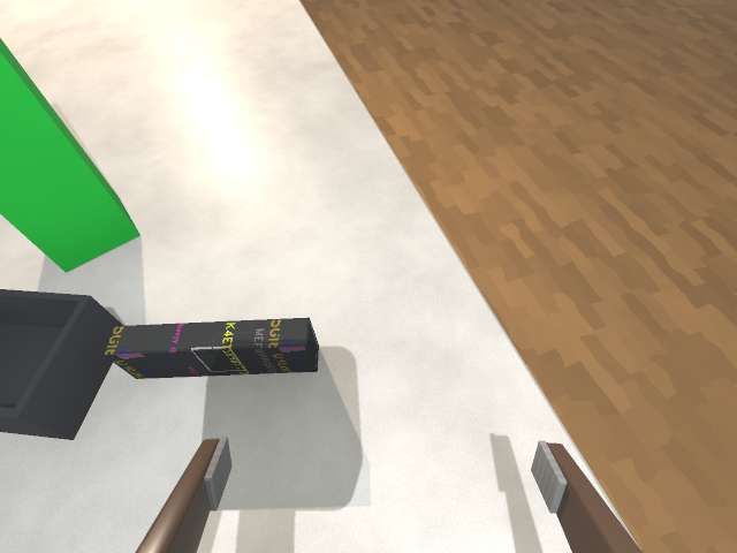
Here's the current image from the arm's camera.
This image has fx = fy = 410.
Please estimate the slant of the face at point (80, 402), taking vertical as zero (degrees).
0°.

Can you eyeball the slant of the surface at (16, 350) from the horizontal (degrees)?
0°.

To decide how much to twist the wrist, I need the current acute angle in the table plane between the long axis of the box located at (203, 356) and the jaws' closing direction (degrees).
1°.

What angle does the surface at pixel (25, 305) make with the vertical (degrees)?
0°.

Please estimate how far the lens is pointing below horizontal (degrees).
54°.

